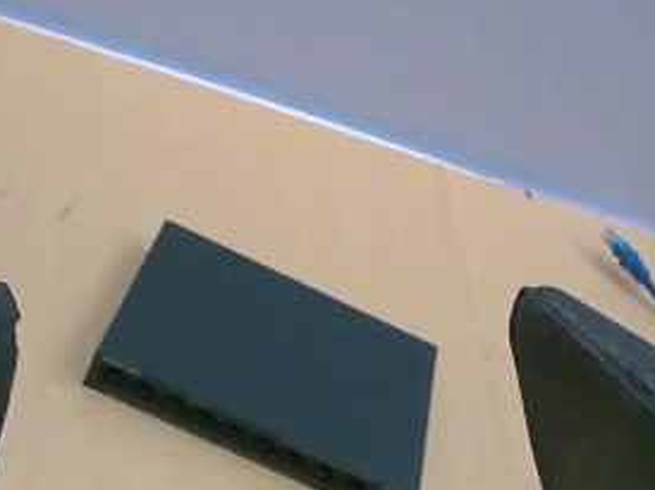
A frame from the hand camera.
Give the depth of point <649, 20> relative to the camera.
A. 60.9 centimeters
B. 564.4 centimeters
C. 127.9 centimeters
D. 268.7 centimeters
A. 60.9 centimeters
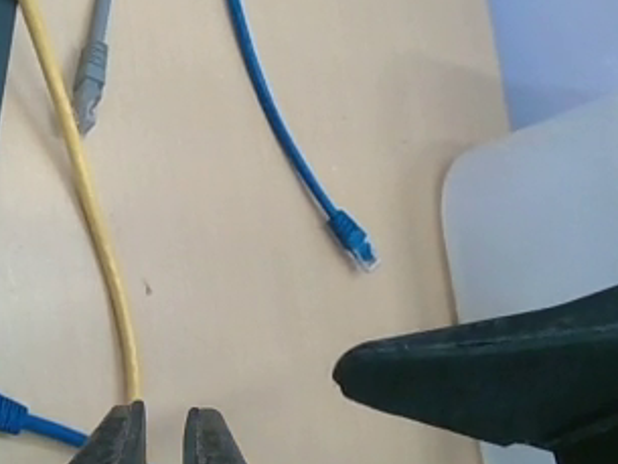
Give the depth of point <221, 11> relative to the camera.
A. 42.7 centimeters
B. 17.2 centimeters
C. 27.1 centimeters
A. 42.7 centimeters
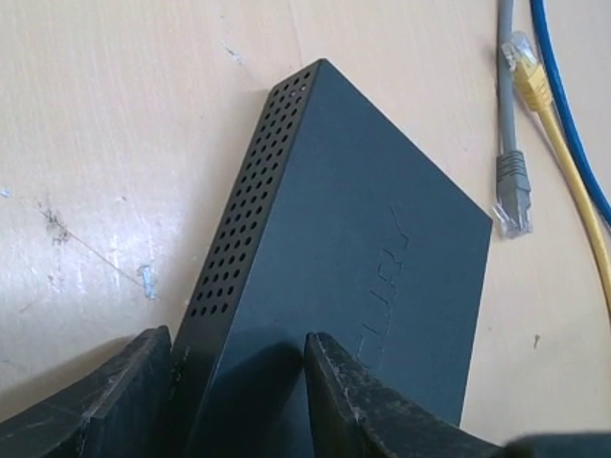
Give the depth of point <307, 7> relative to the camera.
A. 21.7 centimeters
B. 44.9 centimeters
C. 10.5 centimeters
A. 21.7 centimeters
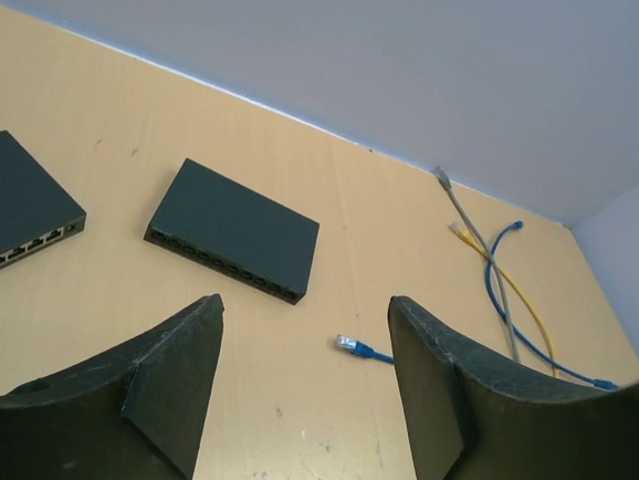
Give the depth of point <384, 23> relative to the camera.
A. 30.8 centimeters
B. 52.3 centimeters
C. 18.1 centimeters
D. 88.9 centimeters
B. 52.3 centimeters
